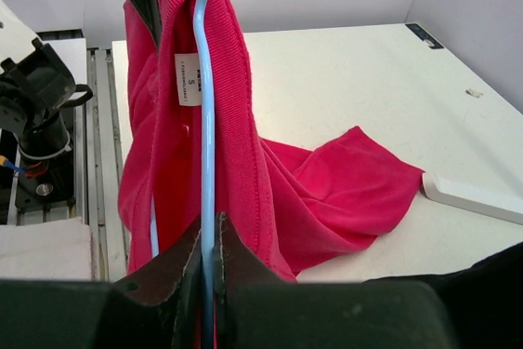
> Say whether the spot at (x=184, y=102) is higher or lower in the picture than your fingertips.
higher
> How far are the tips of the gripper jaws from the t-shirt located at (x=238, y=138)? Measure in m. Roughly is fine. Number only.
0.03
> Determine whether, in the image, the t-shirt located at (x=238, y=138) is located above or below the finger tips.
above
